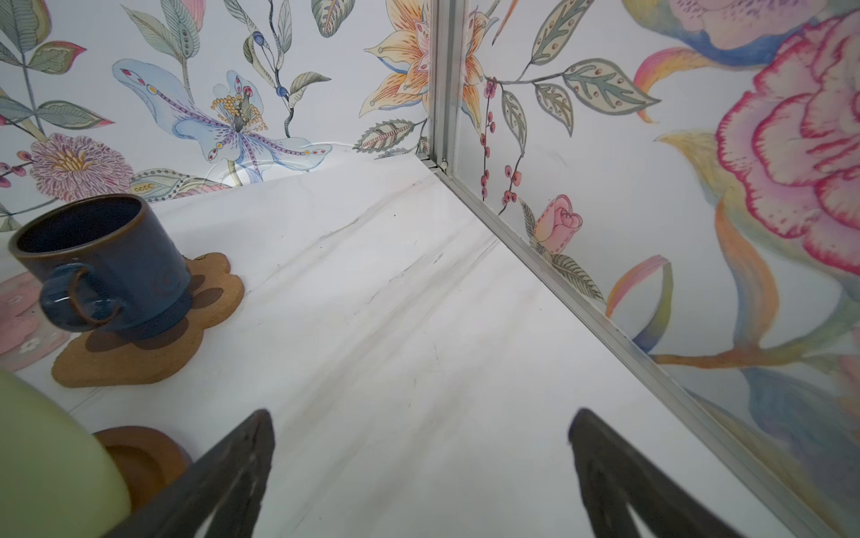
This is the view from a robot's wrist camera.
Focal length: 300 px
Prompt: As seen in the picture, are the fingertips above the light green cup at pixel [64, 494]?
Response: yes

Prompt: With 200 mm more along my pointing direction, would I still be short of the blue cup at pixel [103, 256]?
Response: no

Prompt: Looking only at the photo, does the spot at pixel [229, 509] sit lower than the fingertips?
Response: yes

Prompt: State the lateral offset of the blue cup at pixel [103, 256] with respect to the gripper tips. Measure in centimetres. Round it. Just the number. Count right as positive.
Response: -18

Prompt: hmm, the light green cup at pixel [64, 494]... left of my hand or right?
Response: left

